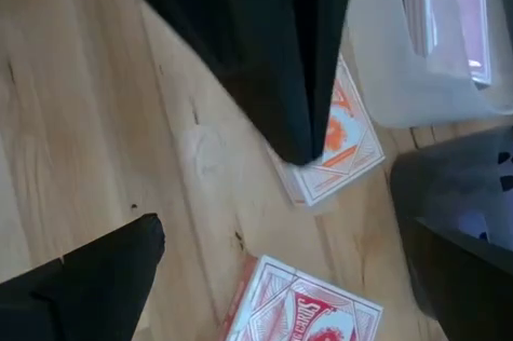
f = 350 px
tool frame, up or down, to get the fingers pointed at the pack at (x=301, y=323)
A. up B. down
B
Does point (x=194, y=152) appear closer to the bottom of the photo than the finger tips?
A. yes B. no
B
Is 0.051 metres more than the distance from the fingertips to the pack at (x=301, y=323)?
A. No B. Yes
A
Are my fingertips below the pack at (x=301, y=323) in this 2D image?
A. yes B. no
B
